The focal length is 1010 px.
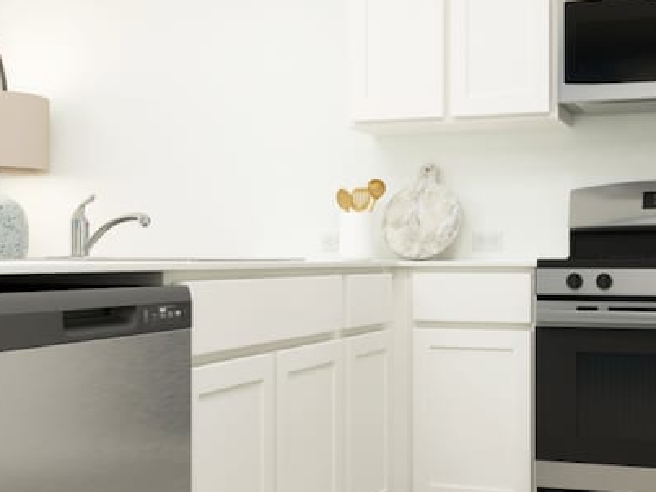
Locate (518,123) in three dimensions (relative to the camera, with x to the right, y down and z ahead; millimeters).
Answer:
(664, -429, 3489)

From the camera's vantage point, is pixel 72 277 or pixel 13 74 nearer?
pixel 72 277

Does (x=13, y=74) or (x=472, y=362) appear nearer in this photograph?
(x=472, y=362)

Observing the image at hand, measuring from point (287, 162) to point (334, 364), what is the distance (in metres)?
1.36

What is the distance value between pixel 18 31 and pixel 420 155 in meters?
1.90

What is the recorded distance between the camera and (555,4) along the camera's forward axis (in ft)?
11.0

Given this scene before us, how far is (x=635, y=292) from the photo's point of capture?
3.07m

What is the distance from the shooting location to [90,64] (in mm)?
4347

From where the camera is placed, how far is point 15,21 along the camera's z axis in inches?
176

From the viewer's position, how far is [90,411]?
1748mm

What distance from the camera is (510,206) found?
371 centimetres

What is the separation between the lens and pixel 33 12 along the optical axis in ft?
14.6

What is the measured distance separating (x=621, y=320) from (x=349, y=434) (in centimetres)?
91

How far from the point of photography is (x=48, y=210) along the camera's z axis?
14.4 feet

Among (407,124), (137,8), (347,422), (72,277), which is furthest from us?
(137,8)

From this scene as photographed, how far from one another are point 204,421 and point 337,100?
2.06 metres

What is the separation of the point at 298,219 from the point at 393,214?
41cm

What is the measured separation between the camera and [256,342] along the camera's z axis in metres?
2.40

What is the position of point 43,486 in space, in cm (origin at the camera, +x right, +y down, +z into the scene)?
(-45, 38, 163)

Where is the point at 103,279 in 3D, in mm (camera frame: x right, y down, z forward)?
(-447, 67, 2031)

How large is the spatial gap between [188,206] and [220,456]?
6.75 feet

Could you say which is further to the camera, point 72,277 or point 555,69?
point 555,69

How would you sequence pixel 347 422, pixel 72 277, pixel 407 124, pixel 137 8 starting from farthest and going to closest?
pixel 137 8, pixel 407 124, pixel 347 422, pixel 72 277
